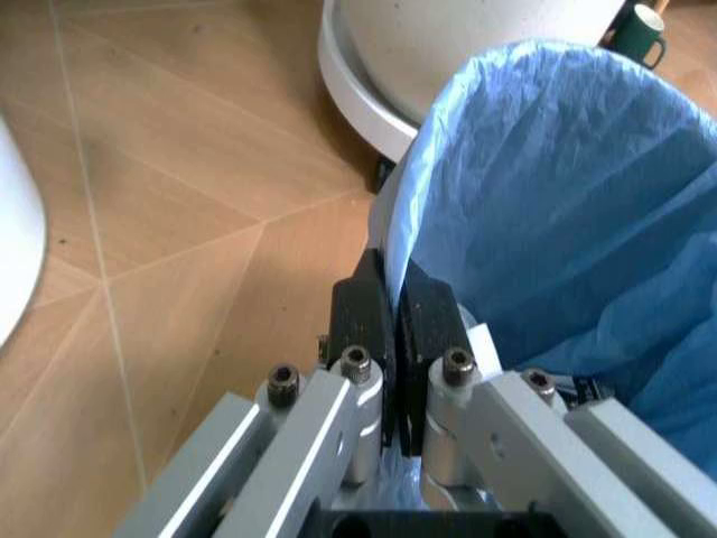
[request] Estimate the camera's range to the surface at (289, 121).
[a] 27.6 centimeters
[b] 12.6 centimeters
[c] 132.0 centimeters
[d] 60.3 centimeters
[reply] d
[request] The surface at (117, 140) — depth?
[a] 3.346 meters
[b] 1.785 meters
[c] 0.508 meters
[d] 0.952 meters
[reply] c
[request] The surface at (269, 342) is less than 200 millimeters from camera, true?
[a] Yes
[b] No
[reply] b
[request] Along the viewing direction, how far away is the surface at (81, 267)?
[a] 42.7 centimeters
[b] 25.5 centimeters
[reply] a
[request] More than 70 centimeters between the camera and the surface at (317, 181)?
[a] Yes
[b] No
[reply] b
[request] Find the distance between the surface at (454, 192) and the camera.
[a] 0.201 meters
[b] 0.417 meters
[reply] a
